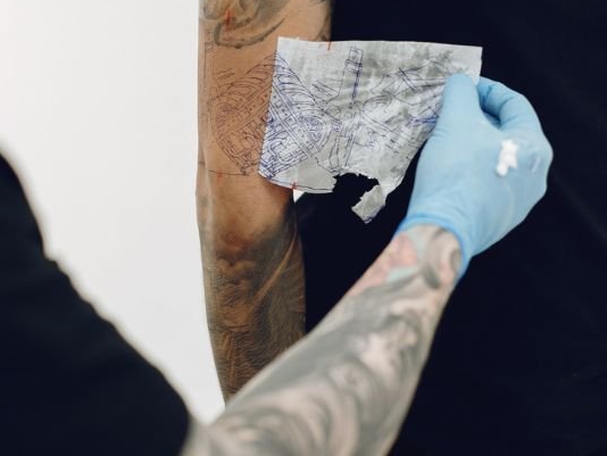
Prompt: quick q: the crumpled stencil paper @ column 355, row 110 under 140 centimeters from the cam?
Response: Yes.

Prompt: Work out how far the blue nitrile glove @ column 475, row 165 is from the camera's viewpoint. Answer in centimeters.
Response: 76.5

Prompt: Tell me how far into the scene the surface at column 454, row 326 sits, measured from the camera. Answer in centimeters.
Response: 87.0

Prompt: Find the distance between the surface at column 288, row 71 and the camera. Answer in centimeters.
Response: 86.0

